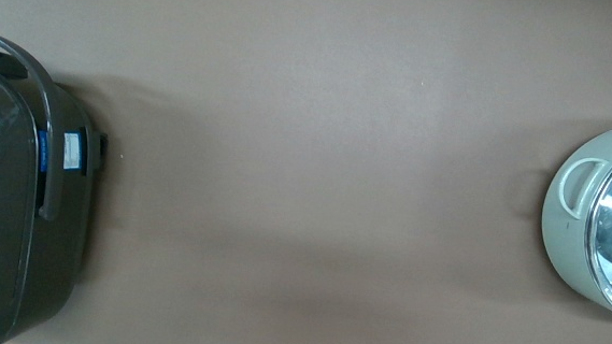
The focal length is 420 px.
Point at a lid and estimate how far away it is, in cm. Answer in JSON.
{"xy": [15, 144], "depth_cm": 44.2}
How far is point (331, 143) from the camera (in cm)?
58.8
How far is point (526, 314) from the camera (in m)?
0.61
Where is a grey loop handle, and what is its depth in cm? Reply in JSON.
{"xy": [50, 211], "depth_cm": 47.3}
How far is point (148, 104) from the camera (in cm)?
58.9
